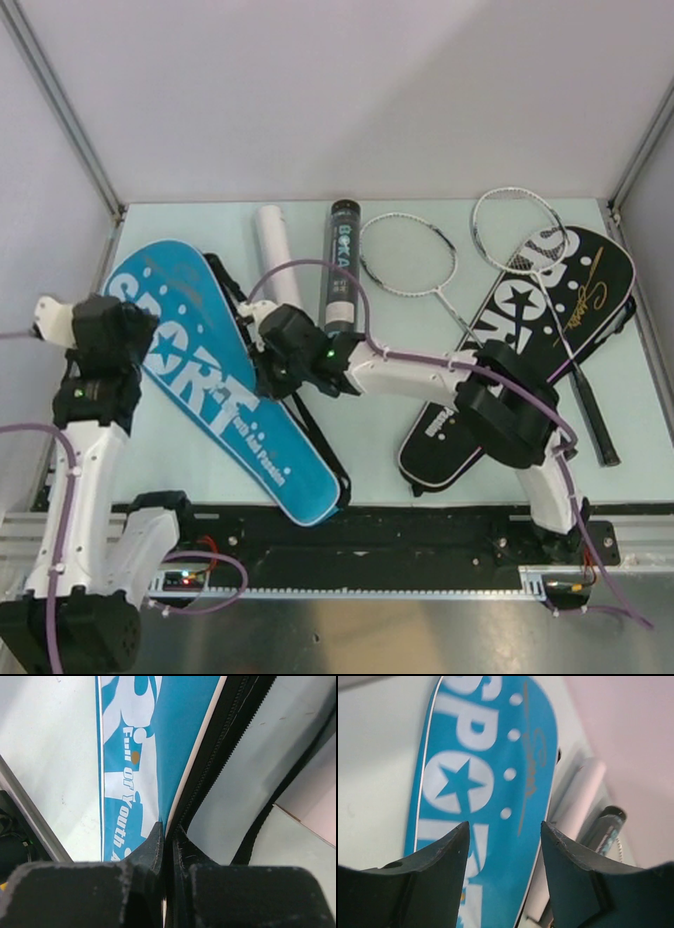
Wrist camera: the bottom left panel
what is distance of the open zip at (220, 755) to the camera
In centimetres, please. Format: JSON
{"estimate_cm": 10.3}

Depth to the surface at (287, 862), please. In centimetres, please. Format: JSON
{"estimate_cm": 18.5}

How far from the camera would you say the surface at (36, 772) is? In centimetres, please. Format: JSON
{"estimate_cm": 28.4}

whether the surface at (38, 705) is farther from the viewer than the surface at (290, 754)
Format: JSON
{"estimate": true}

